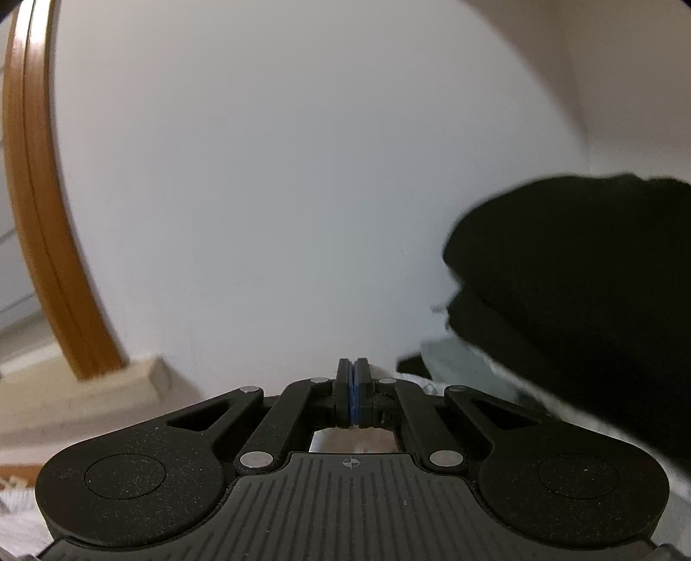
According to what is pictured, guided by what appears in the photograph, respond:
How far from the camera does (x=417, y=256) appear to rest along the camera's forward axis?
0.296 metres

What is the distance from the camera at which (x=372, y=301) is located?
0.297 metres

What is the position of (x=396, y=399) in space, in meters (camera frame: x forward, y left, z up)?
(0.098, -0.013, -0.035)

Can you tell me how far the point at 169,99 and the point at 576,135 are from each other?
44.3cm

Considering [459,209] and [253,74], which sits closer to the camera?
[253,74]

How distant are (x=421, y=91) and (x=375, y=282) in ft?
0.596

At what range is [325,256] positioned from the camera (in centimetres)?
27.2

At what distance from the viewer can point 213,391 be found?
11.08 inches

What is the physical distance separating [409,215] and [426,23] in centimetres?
19.6

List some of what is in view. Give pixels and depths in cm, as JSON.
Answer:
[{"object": "dark cloth", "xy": [575, 285], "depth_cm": 16.0}]

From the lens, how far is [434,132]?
0.263 m

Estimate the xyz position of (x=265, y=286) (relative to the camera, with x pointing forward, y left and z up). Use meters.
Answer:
(0.266, 0.074, 0.002)

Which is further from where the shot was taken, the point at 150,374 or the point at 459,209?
the point at 459,209

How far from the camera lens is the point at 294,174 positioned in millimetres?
244

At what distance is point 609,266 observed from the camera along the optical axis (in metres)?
0.150

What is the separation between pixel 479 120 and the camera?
0.270 meters

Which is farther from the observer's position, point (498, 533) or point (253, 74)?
point (253, 74)

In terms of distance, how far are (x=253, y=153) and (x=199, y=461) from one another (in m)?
0.231
